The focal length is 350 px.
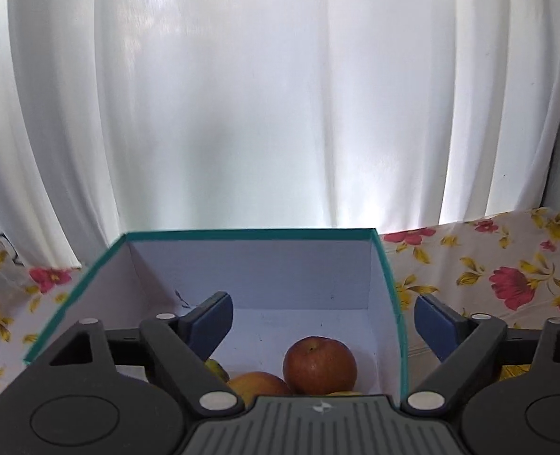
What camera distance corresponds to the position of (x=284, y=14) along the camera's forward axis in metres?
0.366

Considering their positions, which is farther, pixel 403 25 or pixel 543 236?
pixel 543 236

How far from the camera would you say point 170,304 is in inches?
16.90

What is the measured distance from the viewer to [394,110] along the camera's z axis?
1.406 feet

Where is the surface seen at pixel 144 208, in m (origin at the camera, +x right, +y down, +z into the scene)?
(-0.194, -0.025, 0.477)

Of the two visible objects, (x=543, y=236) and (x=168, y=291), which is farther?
(x=543, y=236)

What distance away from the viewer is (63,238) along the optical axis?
53.0 cm

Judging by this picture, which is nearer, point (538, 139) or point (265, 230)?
point (265, 230)

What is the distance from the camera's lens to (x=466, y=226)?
51.8cm

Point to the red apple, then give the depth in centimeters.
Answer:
(320, 364), 26.7 centimeters

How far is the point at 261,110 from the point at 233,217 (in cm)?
15.9

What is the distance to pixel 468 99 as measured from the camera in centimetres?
41.4

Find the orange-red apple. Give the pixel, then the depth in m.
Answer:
[258,385], 0.240 m

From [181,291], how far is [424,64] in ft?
1.375

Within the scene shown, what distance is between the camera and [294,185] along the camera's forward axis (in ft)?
1.602

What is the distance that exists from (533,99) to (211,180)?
516 mm

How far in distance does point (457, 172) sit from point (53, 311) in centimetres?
63.6

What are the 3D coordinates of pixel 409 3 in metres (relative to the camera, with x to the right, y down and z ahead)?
(0.152, -0.278, 0.349)

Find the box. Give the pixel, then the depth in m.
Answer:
(388, 274), 0.276 m

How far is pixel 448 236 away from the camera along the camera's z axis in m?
0.496
